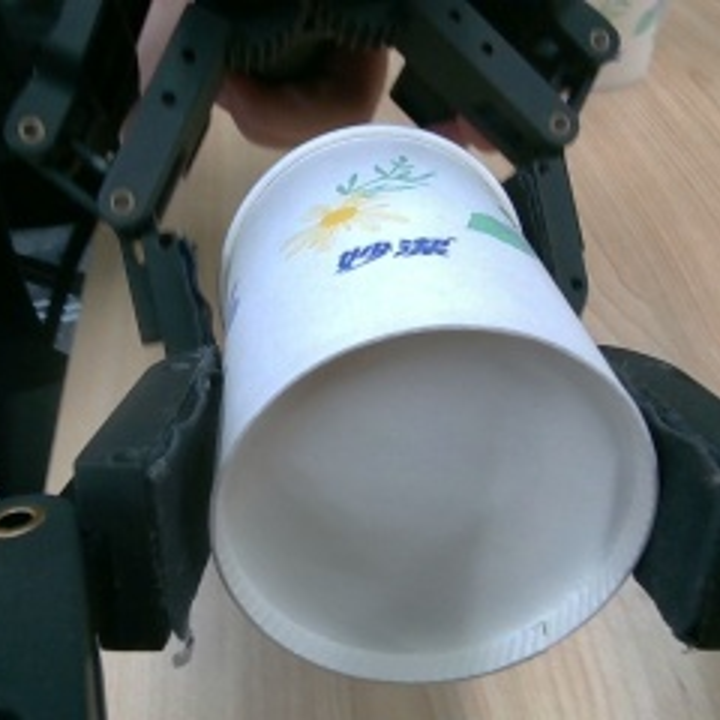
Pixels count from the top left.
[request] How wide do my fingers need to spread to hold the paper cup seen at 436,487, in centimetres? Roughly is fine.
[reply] Approximately 5 centimetres.
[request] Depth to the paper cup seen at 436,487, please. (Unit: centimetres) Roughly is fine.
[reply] Approximately 8 centimetres.
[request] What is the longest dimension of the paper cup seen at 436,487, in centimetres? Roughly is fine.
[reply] Approximately 8 centimetres.
